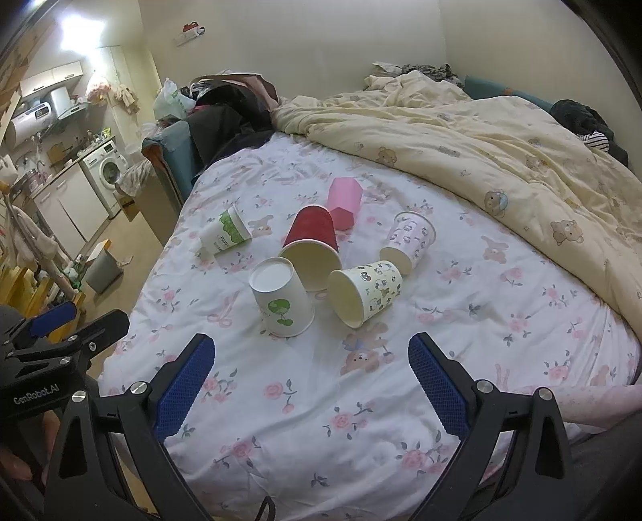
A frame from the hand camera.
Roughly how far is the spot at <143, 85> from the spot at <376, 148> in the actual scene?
roughly 355.6 cm

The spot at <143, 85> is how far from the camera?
About 204.3 cm from the camera.

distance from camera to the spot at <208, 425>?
The spot at <208, 425> sits about 21.3 cm away.

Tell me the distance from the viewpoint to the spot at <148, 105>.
That's 226.1 cm.

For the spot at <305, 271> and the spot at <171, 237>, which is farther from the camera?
The spot at <171, 237> is the farther one.

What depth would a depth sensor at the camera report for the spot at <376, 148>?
Roughly 55.4 cm.

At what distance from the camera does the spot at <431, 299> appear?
29.6 cm from the camera.

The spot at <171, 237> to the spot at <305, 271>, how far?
Around 34.8 cm, point to point.

